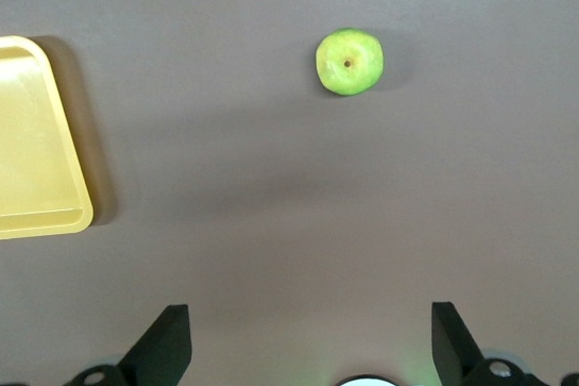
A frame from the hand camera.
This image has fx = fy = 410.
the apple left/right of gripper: Right
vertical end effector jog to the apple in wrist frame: Up 141 millimeters
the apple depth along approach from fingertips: 293 millimeters
